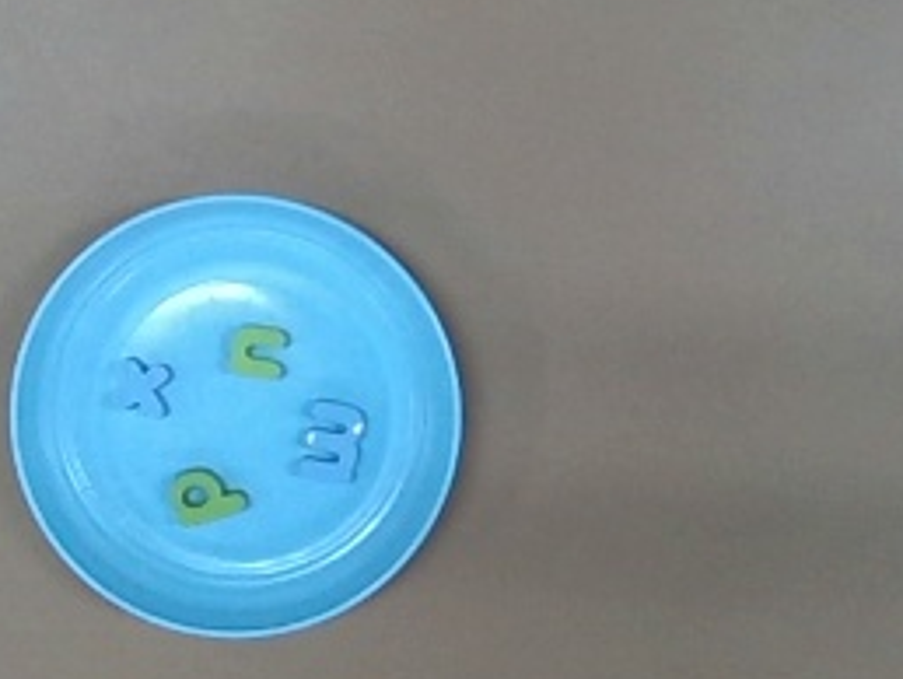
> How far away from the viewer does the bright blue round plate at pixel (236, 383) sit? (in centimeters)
62.2
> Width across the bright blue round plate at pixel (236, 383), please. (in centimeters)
20.1
